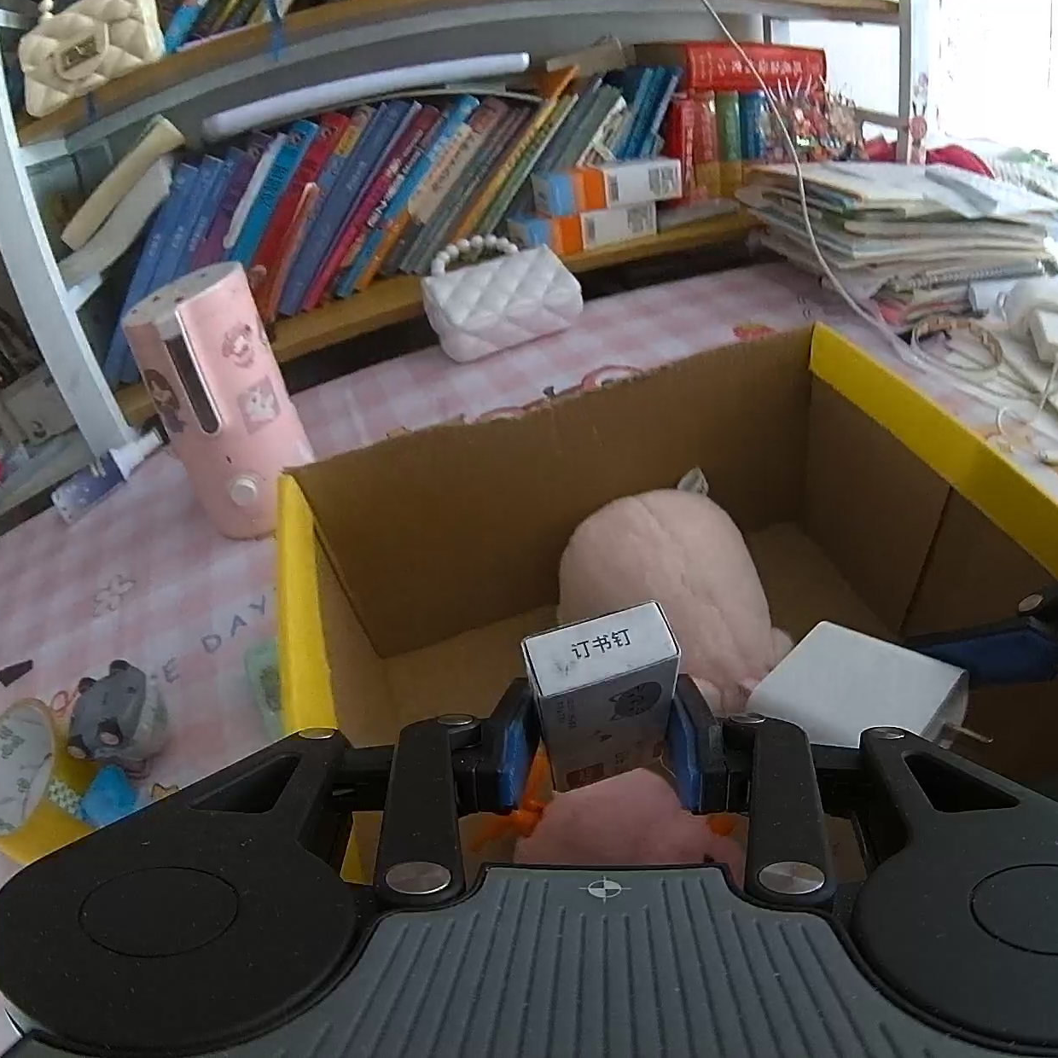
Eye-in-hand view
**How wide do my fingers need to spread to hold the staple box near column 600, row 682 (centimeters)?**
approximately 2.8cm

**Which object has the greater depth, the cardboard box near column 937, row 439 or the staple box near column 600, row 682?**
the cardboard box

